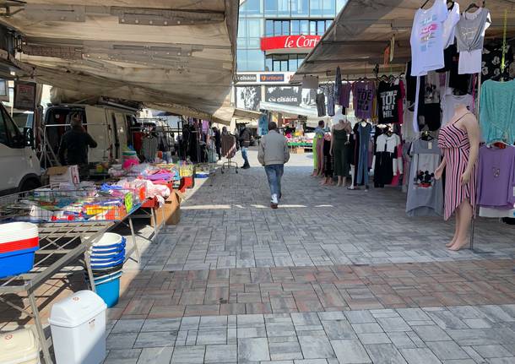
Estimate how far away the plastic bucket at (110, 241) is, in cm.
363.0
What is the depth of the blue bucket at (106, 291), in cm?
359.6
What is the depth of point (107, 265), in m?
3.516
